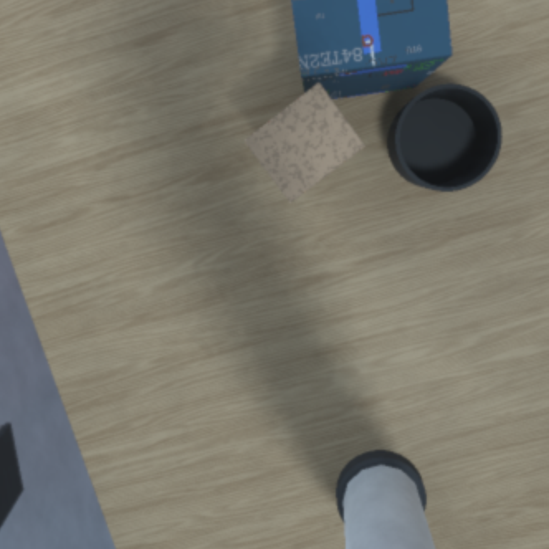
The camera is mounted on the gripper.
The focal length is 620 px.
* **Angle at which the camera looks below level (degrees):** 80
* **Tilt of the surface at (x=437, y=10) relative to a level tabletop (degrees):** 0
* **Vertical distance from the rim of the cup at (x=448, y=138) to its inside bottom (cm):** 7
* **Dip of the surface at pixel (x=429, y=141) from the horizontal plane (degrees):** 0
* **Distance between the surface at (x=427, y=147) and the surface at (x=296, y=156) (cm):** 22
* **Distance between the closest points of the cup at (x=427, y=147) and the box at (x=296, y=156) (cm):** 3
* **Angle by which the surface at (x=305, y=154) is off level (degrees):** 0
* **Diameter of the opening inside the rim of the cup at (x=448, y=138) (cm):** 8
